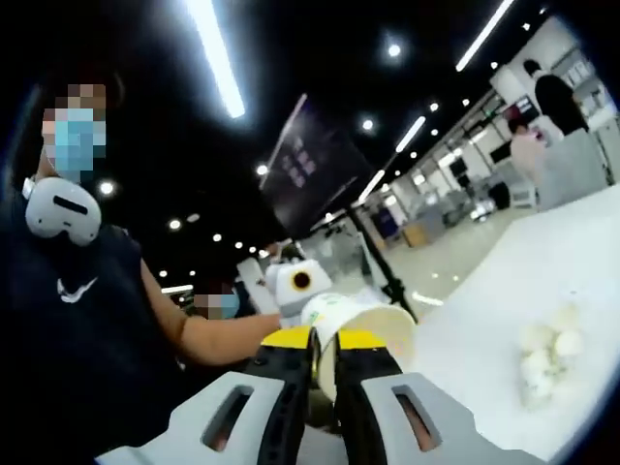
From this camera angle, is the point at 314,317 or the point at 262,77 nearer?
the point at 314,317

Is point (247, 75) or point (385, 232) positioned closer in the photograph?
point (247, 75)

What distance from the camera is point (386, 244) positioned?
6168 mm

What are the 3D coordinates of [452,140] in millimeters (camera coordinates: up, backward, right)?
(2629, -4400, 3686)

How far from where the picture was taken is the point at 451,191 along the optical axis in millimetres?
4626

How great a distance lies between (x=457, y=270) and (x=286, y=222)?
2.714 m

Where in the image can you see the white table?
(523, 281)

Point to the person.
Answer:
[87, 310]

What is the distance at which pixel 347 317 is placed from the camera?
0.137 m

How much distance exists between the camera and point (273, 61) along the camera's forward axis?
1458mm

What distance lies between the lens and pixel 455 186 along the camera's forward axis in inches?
180.97

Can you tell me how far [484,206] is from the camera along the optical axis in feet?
11.680

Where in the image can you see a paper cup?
(373, 328)

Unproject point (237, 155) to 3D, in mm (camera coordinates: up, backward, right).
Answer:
(1101, -2516, -1137)

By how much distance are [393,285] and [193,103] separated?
2.244 metres

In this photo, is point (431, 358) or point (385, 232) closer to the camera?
point (431, 358)

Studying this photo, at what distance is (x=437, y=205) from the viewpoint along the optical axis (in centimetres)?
493.7

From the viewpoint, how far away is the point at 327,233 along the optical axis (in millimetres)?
6617

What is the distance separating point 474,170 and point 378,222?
336.3 centimetres

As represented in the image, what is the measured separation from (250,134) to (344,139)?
7.332 ft
